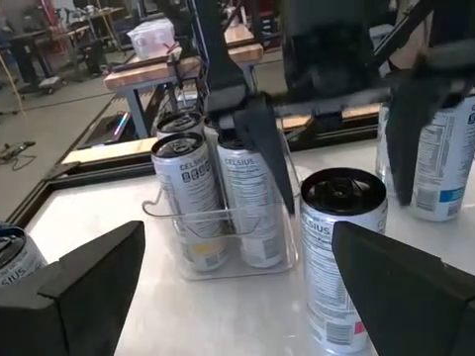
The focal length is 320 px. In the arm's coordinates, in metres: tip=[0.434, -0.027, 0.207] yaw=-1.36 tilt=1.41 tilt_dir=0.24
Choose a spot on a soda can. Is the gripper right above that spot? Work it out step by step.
Soda can: pixel (182, 162)
Where the gripper would land: below the image
Offset right in the image ≈ -0.054 m
Offset up in the image ≈ 0.194 m
Image right, in the arm's axes = (cos(yaw), sin(yaw)) = (cos(-1.36), sin(-1.36)) = (0.209, -0.978)
Image up, in the arm's axes = (-sin(yaw), cos(yaw)) = (0.978, 0.209)
Move = offset right × image right + offset up × image up = -0.054 × (0.209, -0.978) + 0.194 × (0.978, 0.209) = (0.178, 0.093) m
Goal = tip + move = (0.434, -0.027) + (0.178, 0.093) = (0.612, 0.066) m
Distance to move = √(0.178² + 0.093²) = 0.201 m
Lined up (within 0.02 m)? 0.201 ≥ 0.02, so no
